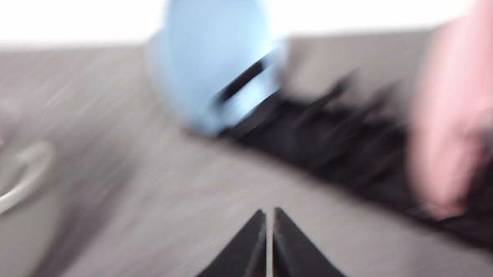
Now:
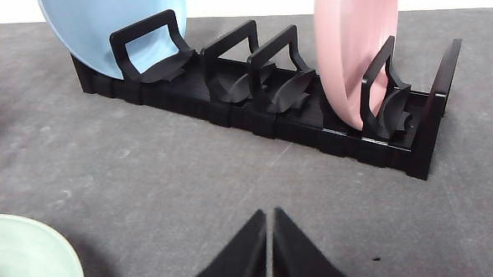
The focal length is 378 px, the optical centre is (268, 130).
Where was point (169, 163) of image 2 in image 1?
hidden
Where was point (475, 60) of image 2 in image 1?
out of view
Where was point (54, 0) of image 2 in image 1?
[175, 70]
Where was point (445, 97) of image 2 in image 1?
out of view
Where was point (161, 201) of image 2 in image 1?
hidden
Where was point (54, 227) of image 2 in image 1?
out of view
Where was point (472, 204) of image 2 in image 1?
out of view
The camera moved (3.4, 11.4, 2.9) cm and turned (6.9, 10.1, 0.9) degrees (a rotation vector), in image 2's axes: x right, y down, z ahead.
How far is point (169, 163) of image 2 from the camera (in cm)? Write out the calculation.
Match in image 1: hidden, so can't triangulate
Depth by eye ≈ 34.3 cm
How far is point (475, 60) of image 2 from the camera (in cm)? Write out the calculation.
Match in image 1: out of view, so can't triangulate
Depth by eye ≈ 49.9 cm
